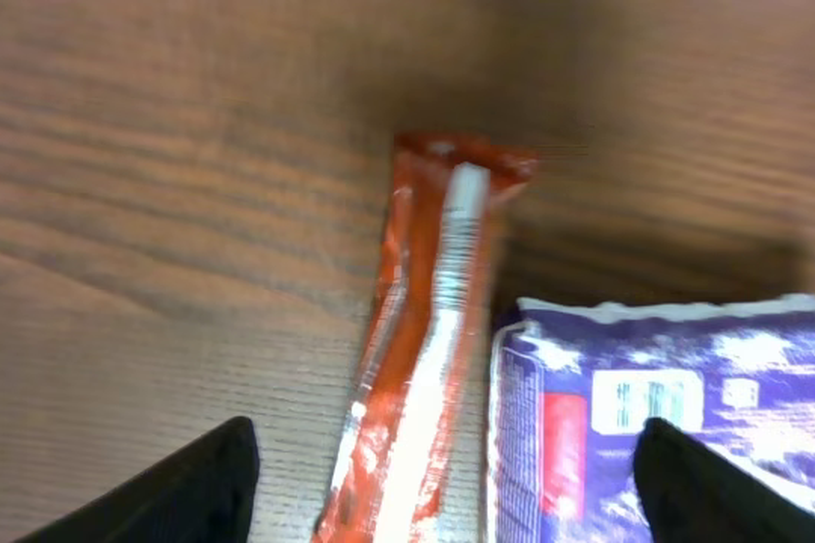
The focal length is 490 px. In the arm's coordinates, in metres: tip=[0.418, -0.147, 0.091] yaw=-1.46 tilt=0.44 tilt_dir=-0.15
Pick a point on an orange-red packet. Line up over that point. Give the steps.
Orange-red packet: at (418, 347)
Going straight down, the gripper lands at: (416, 362)
Error right in the image: about 0.001 m
Error up in the image: about 0.005 m
Image right, in the arm's axes = (cos(yaw), sin(yaw)) = (cos(-1.46), sin(-1.46)) = (0.111, -0.994)
Image up, in the arm's axes = (-sin(yaw), cos(yaw)) = (0.994, 0.111)
Move = error right * image right + error up * image up = 0.001 * (0.111, -0.994) + 0.005 * (0.994, 0.111) = (0.005, 0.000) m
Goal = tip + move = (0.418, -0.147) + (0.005, 0.000) = (0.423, -0.147) m
Length of the move = sqrt(0.005^2 + 0.000^2) = 0.005 m
Lined up already (within 0.02 m)? 0.005 < 0.02, so yes
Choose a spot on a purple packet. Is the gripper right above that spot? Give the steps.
Purple packet: at (684, 408)
Going straight down, the gripper lands at: (416, 362)
Error right in the image: about 0.081 m
Error up in the image: about -0.009 m
Image right, in the arm's axes = (cos(yaw), sin(yaw)) = (cos(-1.46), sin(-1.46)) = (0.111, -0.994)
Image up, in the arm's axes = (-sin(yaw), cos(yaw)) = (0.994, 0.111)
Move = error right * image right + error up * image up = 0.081 * (0.111, -0.994) + (-0.009) * (0.994, 0.111) = (0.000, -0.082) m
Goal = tip + move = (0.418, -0.147) + (0.000, -0.082) = (0.418, -0.229) m
Length of the move = sqrt(0.000^2 + (-0.082)^2) = 0.082 m
Lined up (within 0.02 m)? 0.082 >= 0.02, so no
